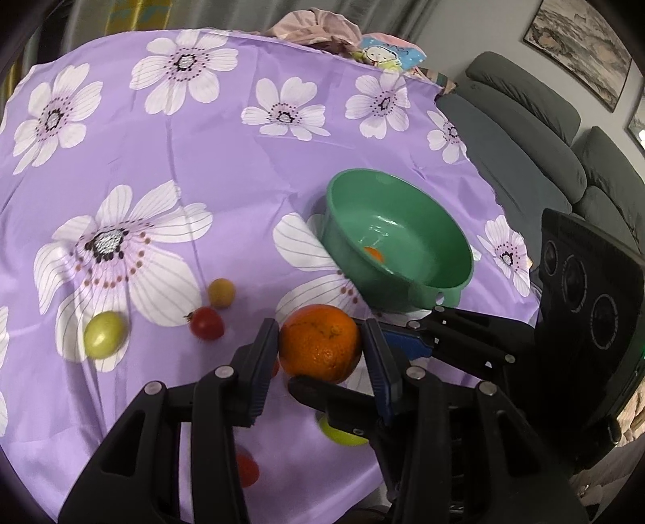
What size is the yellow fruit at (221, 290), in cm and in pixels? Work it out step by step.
True span ~ 2.8 cm
Edges: (219, 278), (224, 309)
Span in pixels = sqrt((224 - 219)**2 + (309 - 278)**2) = 31 px
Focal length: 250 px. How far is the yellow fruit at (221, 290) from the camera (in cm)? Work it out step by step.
Distance from the camera = focal length * true span / span in pixels = 250 * 2.8 / 31 = 22.6 cm
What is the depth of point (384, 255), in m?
0.343
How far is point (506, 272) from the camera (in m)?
0.519
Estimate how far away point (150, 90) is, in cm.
32.5
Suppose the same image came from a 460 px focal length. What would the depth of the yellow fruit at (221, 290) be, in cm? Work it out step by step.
Distance from the camera = focal length * true span / span in pixels = 460 * 2.8 / 31 = 41.5 cm
